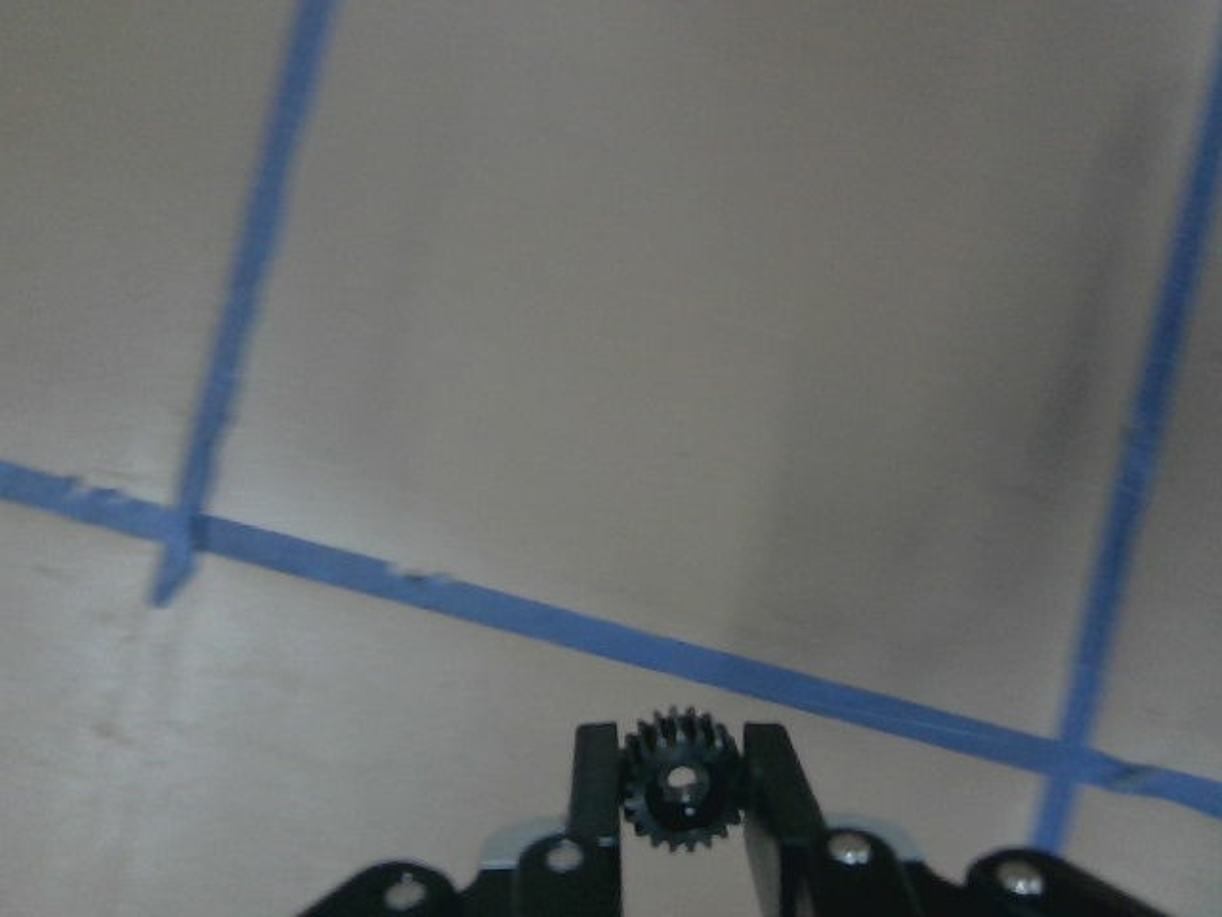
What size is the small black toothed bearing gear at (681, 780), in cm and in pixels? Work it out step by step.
True span: about 2.0 cm
Endpoints: (681, 713), (681, 845)
Span in pixels = 845 - 713 = 132 px
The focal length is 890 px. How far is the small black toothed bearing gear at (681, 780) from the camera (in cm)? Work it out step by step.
Depth = focal length * true span / span in pixels = 890 * 2.0 / 132 = 13.5 cm
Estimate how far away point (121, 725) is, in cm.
23.6
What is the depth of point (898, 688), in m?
0.243
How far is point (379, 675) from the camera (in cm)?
23.8
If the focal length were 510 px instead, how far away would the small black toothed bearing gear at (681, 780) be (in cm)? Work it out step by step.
Depth = focal length * true span / span in pixels = 510 * 2.0 / 132 = 7.7 cm
